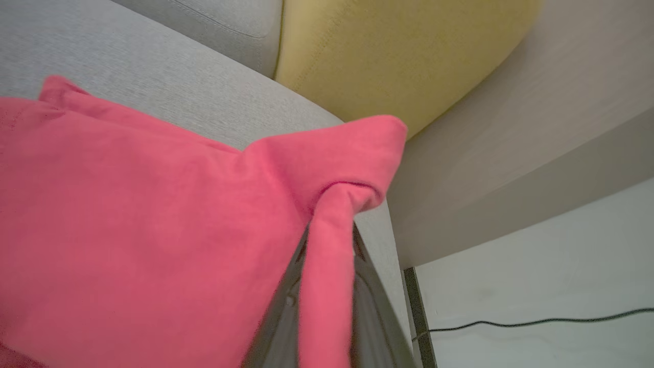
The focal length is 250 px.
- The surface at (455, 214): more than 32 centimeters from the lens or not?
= Yes.
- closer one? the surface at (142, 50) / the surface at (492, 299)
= surface at (142, 50)
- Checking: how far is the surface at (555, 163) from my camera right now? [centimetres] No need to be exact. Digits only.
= 37
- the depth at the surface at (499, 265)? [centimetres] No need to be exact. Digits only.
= 59
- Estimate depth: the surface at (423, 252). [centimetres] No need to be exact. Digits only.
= 66
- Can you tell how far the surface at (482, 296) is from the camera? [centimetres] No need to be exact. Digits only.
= 61
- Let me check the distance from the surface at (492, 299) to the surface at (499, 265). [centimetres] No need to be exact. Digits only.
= 8
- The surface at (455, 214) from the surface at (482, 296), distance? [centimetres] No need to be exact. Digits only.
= 27
